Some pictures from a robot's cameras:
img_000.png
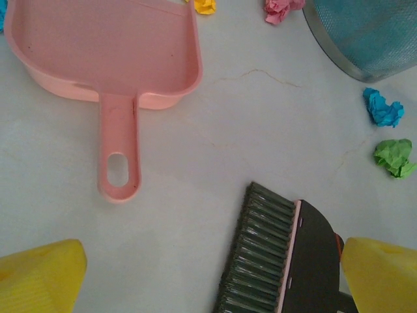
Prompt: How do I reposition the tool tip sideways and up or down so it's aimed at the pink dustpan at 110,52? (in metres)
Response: 0.086 meters to the left / 0.057 meters up

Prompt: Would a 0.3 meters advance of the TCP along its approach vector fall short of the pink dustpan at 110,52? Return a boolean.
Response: False

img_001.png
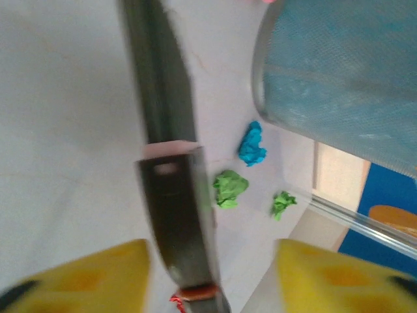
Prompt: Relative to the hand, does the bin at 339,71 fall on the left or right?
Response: Right

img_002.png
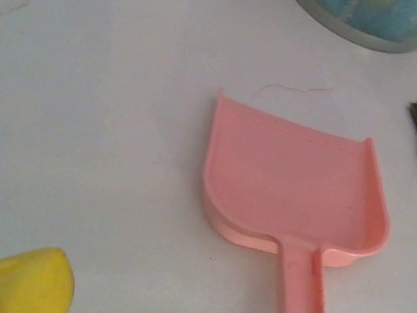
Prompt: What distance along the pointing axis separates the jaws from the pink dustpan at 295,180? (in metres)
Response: Approximately 0.189 meters

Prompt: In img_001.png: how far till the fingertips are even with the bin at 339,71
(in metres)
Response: Approximately 0.202 meters

